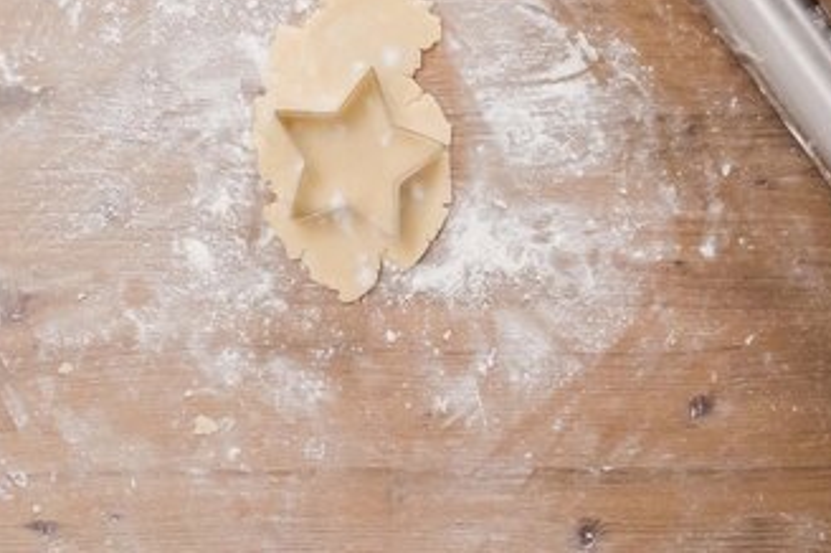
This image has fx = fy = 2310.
**Question:** In the real world, how wide is the star-shaped cookie cutter at pixel (388, 138)? A rough figure will do.
**Answer:** 7 centimeters.

